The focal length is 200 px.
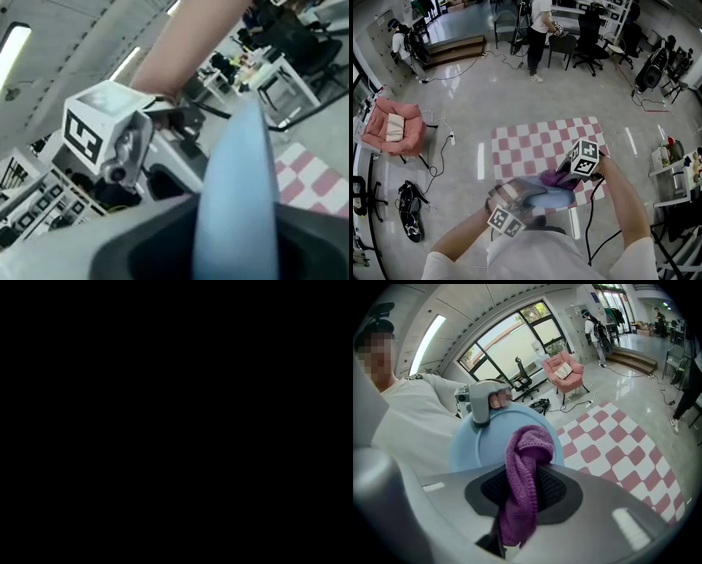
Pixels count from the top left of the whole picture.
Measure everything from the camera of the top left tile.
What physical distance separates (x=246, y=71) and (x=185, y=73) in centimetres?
208.1

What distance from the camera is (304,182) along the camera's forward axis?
568 mm

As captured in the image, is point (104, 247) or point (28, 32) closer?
point (104, 247)

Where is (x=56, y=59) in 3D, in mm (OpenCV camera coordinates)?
(-1919, -1194, 2867)

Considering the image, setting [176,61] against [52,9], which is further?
[52,9]

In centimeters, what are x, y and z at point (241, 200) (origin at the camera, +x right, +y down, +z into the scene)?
(3.0, 2.9, 9.1)

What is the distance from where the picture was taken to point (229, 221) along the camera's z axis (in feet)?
0.29

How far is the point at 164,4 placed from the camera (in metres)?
3.99

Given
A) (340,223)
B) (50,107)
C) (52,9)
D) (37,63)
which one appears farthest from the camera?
(50,107)

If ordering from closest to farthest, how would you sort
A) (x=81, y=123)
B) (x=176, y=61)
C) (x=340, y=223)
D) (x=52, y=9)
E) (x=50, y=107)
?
(x=340, y=223)
(x=81, y=123)
(x=176, y=61)
(x=52, y=9)
(x=50, y=107)

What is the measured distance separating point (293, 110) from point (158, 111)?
2589 mm

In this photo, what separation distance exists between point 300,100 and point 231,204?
2.75 m

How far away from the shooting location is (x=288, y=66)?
1.69 metres

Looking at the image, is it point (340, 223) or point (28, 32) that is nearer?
point (340, 223)

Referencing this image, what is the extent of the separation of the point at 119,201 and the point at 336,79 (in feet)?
11.69

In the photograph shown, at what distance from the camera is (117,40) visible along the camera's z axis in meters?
3.85

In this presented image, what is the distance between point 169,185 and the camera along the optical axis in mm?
234

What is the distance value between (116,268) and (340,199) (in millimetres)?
578

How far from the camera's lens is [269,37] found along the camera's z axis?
1.87 m

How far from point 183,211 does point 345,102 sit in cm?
229.9

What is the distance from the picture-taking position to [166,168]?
20.9cm

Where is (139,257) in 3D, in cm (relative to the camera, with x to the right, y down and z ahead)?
(-1.4, 4.5, 7.4)

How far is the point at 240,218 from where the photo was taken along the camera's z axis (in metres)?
0.09
